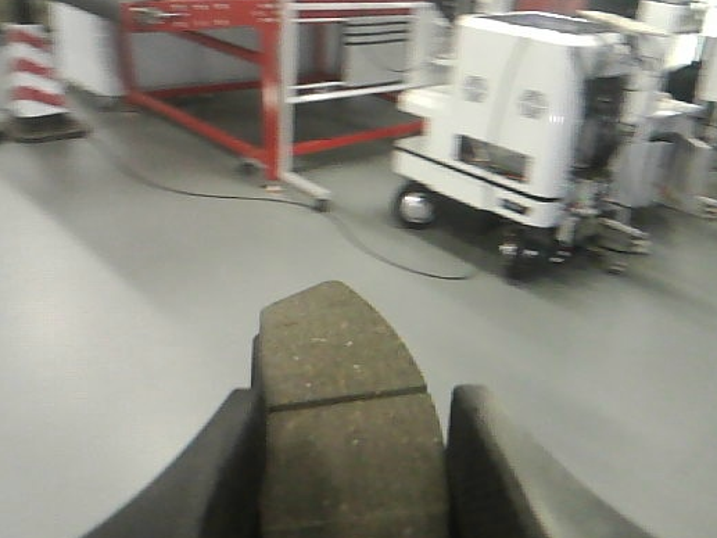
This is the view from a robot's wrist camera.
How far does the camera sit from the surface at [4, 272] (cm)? 219.9 cm
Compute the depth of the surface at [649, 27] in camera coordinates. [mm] 2382 mm
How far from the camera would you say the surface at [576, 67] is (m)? 2.042 m
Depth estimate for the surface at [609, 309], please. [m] 2.284 m
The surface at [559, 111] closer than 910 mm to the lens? No
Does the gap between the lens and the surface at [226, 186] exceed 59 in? Yes
